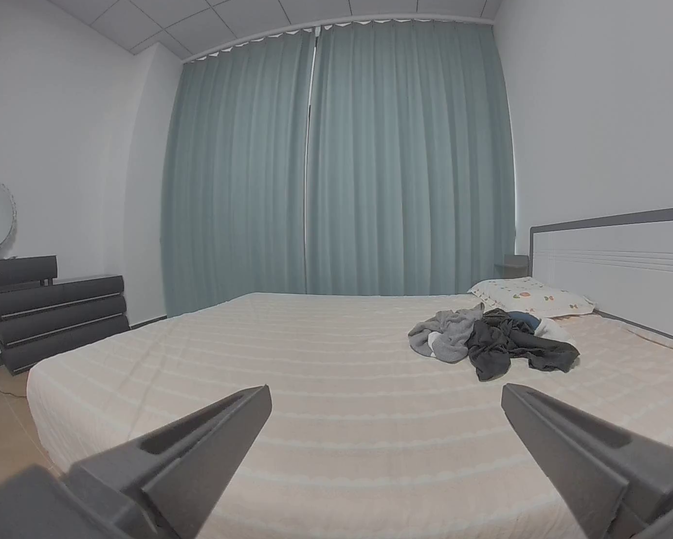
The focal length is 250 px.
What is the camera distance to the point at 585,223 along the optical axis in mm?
829

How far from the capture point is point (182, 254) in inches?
94.16

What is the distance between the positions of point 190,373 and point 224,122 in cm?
239.6

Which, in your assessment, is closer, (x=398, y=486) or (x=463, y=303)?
(x=398, y=486)

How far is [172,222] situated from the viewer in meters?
2.398

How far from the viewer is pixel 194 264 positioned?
236.1 centimetres

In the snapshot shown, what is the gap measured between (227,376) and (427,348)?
548mm

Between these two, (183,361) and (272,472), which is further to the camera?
(183,361)

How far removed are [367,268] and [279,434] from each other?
164.0 centimetres

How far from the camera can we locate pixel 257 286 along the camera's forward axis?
7.233ft

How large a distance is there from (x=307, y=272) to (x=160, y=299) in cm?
172.8

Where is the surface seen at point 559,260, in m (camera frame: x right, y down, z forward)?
(1.213, -0.049, 1.050)

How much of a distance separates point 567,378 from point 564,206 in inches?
43.98

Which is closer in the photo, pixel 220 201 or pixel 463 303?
pixel 463 303

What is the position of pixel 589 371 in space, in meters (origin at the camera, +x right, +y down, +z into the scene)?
(0.614, 0.264, 0.403)

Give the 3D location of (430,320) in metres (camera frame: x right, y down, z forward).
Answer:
(0.324, 0.180, 0.826)

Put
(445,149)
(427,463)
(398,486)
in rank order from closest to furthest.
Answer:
1. (398,486)
2. (427,463)
3. (445,149)

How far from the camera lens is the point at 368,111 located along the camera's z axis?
1.855m

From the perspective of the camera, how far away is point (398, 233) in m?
1.891

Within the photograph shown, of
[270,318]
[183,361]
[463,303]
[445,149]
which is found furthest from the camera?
[445,149]

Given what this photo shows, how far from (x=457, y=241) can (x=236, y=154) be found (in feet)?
6.798

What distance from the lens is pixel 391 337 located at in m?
0.845

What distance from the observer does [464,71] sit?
162.8cm
